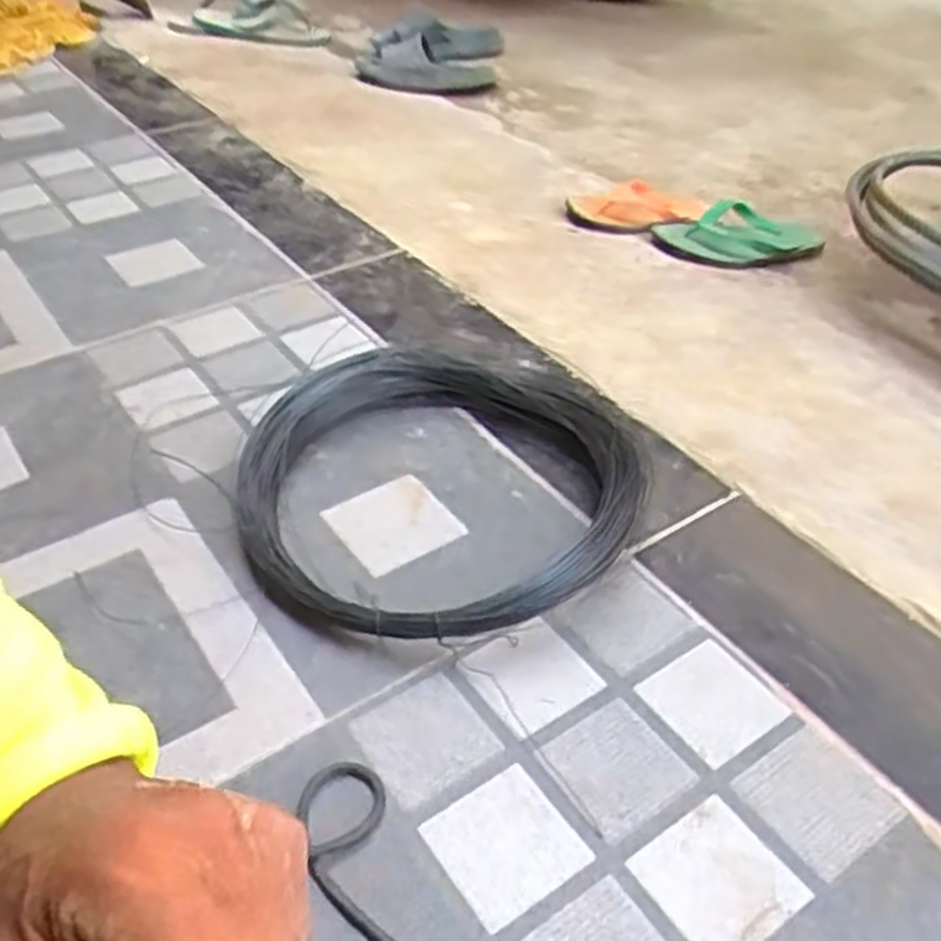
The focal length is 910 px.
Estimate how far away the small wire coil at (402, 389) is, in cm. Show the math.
Edges: (234, 491), (647, 491)
Actual span ≈ 31.6 cm
Span in the image = 647 - 234 = 413 px
Distance = focal length × actual span / span in the image = 910 × 31.6 / 413 = 69.6 cm
